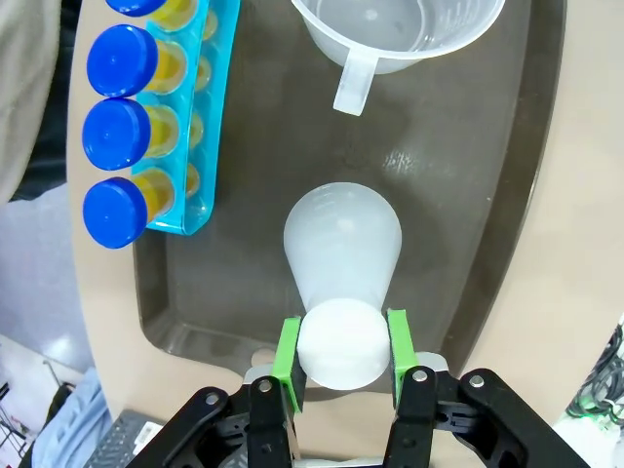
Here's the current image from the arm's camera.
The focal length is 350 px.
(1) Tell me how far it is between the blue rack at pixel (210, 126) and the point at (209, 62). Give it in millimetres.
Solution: Around 44 mm.
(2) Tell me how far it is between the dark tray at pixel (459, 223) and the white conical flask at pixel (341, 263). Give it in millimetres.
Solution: Around 136 mm.
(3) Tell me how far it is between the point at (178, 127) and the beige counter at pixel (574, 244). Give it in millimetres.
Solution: Around 332 mm.
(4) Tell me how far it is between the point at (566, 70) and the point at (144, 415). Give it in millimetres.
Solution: Around 574 mm.
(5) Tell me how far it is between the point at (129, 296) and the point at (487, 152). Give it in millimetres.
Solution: Around 337 mm.
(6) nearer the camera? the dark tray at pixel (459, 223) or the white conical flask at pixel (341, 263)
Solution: The white conical flask.
